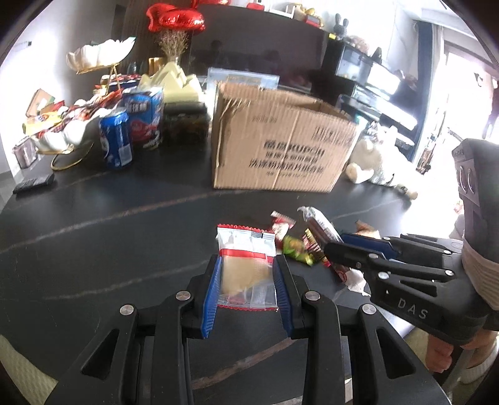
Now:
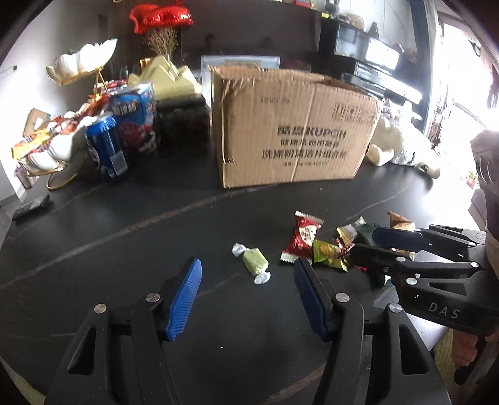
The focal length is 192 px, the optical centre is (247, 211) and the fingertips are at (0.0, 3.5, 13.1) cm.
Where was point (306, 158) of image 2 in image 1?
[286, 170]
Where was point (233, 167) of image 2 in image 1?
[224, 171]
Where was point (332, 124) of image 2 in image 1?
[312, 143]
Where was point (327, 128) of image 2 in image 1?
[307, 146]
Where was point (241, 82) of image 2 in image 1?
[239, 102]
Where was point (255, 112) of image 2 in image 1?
[247, 127]
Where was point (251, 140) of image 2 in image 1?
[241, 151]
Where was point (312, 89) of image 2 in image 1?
[296, 113]
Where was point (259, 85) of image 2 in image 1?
[253, 106]
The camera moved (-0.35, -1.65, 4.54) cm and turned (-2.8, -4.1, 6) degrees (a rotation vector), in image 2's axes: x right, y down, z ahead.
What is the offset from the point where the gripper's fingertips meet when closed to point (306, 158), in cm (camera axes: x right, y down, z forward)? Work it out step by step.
In image 1: (286, 170)
Lens distortion: too large to triangulate
Estimated depth: about 24.8 cm
Right of the camera: about 8.1 cm
Down from the camera: about -7.3 cm
From the fingertips = (right, down, depth) - fingertips = (8.1, -7.3, 24.8) - (0.0, 3.5, 13.1) = (8.1, -10.8, 11.7) cm
Between the fingers? no
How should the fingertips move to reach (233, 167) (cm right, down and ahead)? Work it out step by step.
In image 1: (224, 171)
Lens distortion: small
With the camera's turn undone = (224, 171) rotated by (2.8, 4.1, -6) degrees = (233, 163)
Disparity in y = 163 - 167 = -4 px, too small to triangulate
Estimated depth: about 23.8 cm
Right of the camera: about -1.7 cm
Down from the camera: about -5.6 cm
From the fingertips = (right, down, depth) - fingertips = (-1.7, -5.6, 23.8) - (0.0, 3.5, 13.1) = (-1.7, -9.1, 10.7) cm
Between the fingers? no
